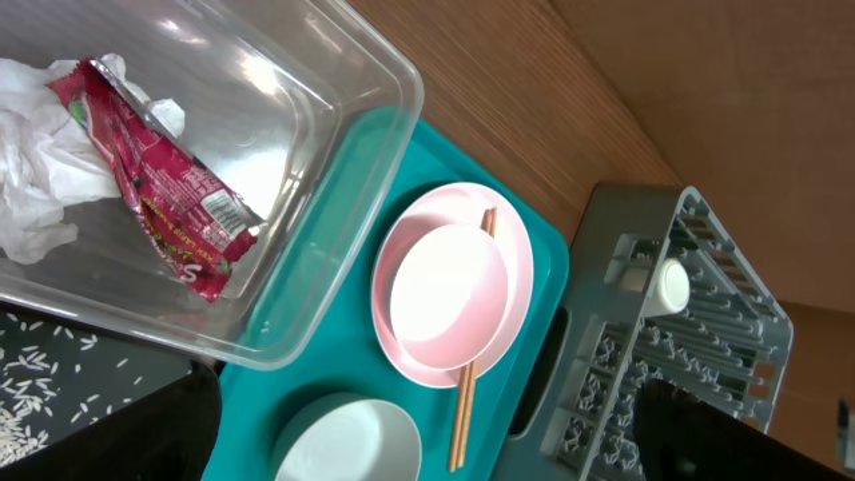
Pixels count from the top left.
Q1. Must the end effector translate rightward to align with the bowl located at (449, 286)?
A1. Yep.

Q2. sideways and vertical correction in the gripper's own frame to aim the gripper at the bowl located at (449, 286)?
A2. In the gripper's frame, pointing the fingers straight at the bowl located at (449, 286) calls for a shift of 1.9 cm right and 14.1 cm down.

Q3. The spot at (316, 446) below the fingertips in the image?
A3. Yep.

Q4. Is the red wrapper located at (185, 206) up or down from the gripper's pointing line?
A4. In gripper coordinates, pointing straight at the red wrapper located at (185, 206) requires the gripper to move down.

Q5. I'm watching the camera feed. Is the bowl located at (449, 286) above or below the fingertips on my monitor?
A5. The bowl located at (449, 286) appears above the fingertips in the picture.

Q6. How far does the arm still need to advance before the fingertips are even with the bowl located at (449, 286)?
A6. The approach-axis offset between the TCP and the bowl located at (449, 286) is 27.2 cm.

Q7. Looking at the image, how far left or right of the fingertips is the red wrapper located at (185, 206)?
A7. In the left-right direction, the red wrapper located at (185, 206) is displaced from the claw by 14.6 cm left.

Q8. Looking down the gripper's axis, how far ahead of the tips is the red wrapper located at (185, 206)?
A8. The approach depth from the fingertips to the red wrapper located at (185, 206) is about 17.0 cm.

